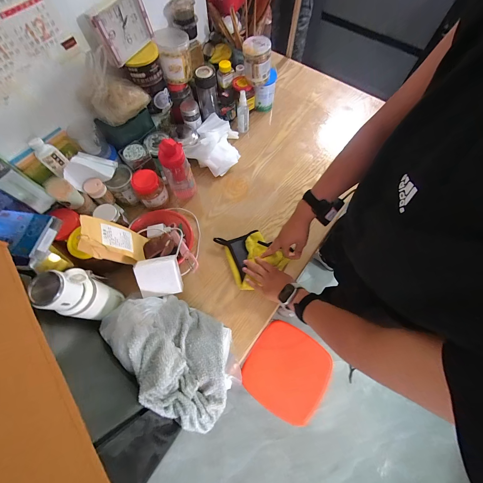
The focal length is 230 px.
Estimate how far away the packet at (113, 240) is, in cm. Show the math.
Edges: (80, 233), (144, 252)
Real size ≈ 16.1 cm
Size in pixels = sqrt((144 - 80)^2 + (252 - 233)^2) = 67 px
Distance from the camera = focal length * real size / size in pixels = 230 * 16.1 / 67 = 55.3 cm
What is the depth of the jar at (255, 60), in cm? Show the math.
Edges: (257, 35), (257, 86)
Real size ≈ 16.1 cm
Size in pixels = 86 - 35 = 51 px
Distance from the camera = focal length * real size / size in pixels = 230 * 16.1 / 51 = 72.6 cm
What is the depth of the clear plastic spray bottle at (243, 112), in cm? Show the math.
Edges: (243, 90), (243, 133)
Real size ≈ 14.8 cm
Size in pixels = 133 - 90 = 43 px
Distance from the camera = focal length * real size / size in pixels = 230 * 14.8 / 43 = 79.2 cm
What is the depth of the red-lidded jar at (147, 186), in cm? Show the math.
Edges: (138, 170), (161, 208)
Real size ≈ 12.8 cm
Size in pixels = sqrt((161 - 138)^2 + (208 - 170)^2) = 44 px
Distance from the camera = focal length * real size / size in pixels = 230 * 12.8 / 44 = 66.9 cm
